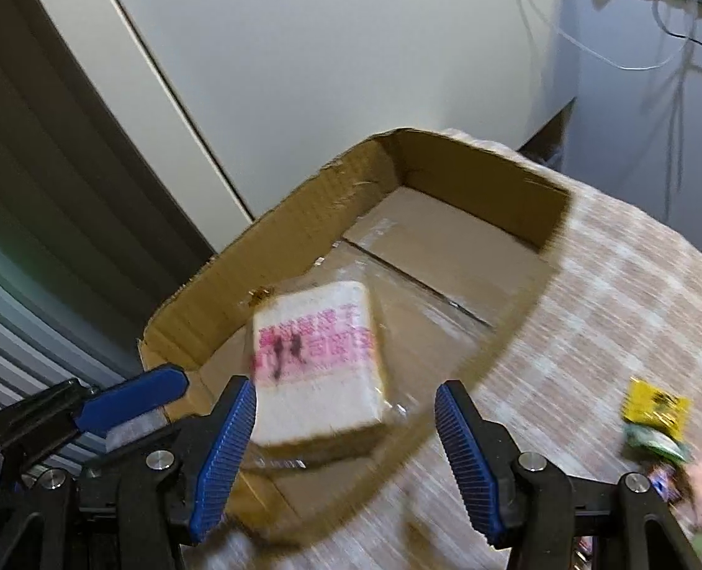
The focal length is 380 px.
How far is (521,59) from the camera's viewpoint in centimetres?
41.4

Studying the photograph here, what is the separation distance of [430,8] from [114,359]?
0.541m

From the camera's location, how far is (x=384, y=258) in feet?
0.932

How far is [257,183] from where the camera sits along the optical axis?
0.287 m

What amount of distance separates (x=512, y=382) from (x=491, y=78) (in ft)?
1.230

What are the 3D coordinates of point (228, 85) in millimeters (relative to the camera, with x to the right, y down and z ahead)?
(-84, -138, 228)

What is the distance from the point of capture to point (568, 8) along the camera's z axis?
415 millimetres

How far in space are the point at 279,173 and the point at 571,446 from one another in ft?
0.929

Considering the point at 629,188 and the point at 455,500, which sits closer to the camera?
the point at 455,500

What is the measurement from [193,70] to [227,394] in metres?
0.213

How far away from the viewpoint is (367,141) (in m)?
0.289

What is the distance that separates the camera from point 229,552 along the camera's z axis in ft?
0.609

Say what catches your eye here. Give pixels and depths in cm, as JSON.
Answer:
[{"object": "yellow packet", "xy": [655, 407], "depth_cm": 15.9}]

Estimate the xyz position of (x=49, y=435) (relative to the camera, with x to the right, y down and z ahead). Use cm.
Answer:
(-13.6, 6.8, 12.3)

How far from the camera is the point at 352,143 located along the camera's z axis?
1.075ft

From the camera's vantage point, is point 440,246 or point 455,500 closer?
point 455,500

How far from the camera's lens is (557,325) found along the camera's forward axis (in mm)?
219

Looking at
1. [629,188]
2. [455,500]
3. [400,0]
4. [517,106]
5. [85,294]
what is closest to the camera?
[455,500]
